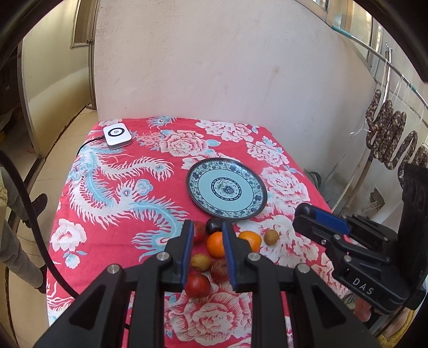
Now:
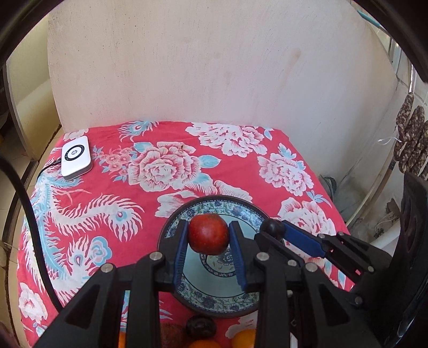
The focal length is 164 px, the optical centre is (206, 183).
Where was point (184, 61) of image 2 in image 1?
[196, 76]
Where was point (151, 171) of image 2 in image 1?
[176, 145]
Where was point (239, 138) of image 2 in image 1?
[233, 131]
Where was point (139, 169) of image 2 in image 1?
[167, 144]
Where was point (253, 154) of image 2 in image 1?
[243, 141]
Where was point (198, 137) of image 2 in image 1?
[204, 129]
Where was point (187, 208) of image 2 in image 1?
[202, 163]
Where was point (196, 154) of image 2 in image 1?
[204, 138]
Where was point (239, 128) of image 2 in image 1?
[233, 124]
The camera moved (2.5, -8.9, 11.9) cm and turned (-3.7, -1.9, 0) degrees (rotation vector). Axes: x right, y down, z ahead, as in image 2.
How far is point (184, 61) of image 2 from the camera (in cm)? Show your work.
Same point in image 1: (196, 76)
Lens distortion: too large to triangulate
Depth by eye ~ 23.5 cm
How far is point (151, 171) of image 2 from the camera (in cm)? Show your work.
Same point in image 1: (176, 145)
Lens distortion: small
With the camera's turn undone = (176, 145) rotated by (3.7, 1.9, 0) degrees = (181, 134)
Parallax in y = 134 - 171 = -37 px
Pixels from centre = 134 - 183 = -49 px
Depth = (focal length * move down - pixels from centre * move ahead) / parallax = (164 * (-8.9) - (-49) * 11.9) / (-37) = (-1459.6 - (-583.1)) / (-37) = -876.5 / (-37) = 23.7 cm
